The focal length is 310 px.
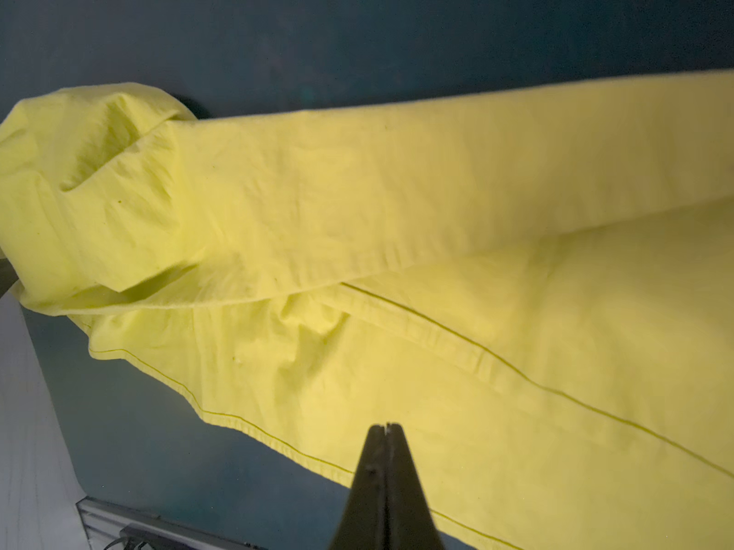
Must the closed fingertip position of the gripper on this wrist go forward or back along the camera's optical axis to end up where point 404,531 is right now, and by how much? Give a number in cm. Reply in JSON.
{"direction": "back", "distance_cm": 3.6}

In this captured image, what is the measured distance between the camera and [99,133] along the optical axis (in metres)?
0.241

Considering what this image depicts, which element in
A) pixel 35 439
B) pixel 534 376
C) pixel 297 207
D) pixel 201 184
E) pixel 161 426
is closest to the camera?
pixel 534 376

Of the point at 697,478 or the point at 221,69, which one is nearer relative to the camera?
the point at 697,478

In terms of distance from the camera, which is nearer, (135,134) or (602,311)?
(602,311)

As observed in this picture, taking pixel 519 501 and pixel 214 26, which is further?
pixel 214 26

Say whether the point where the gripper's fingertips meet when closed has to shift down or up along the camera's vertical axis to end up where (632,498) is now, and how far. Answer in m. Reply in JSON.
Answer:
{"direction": "down", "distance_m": 0.048}

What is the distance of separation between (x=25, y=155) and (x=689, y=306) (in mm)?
504

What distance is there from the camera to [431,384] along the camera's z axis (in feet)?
0.603

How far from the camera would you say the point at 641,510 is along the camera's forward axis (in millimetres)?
141

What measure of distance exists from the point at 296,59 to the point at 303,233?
107mm

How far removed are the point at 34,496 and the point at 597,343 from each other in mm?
897

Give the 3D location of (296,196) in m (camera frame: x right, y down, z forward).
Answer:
(-0.044, -0.046, 0.194)

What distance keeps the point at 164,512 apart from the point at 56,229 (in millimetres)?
366

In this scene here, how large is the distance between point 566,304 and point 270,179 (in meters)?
0.181

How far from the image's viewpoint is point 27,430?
0.584m

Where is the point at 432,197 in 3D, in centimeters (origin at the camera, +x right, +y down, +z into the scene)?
(3.5, -3.8, 16.1)

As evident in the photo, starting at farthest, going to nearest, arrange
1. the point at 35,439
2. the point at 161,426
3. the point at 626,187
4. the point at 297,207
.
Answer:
the point at 35,439, the point at 161,426, the point at 297,207, the point at 626,187

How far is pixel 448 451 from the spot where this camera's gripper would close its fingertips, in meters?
0.112

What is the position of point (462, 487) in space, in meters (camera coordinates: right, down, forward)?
(0.058, 0.120, 0.186)

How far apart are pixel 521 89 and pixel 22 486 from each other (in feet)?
2.995

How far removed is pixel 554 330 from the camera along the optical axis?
14.8cm

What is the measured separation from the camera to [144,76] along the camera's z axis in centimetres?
28.3

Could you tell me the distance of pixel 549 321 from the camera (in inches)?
5.85

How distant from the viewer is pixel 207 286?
0.794ft

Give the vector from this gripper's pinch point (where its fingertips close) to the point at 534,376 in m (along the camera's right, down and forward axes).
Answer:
(0.078, -0.002, 0.061)

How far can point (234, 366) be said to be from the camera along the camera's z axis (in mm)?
279
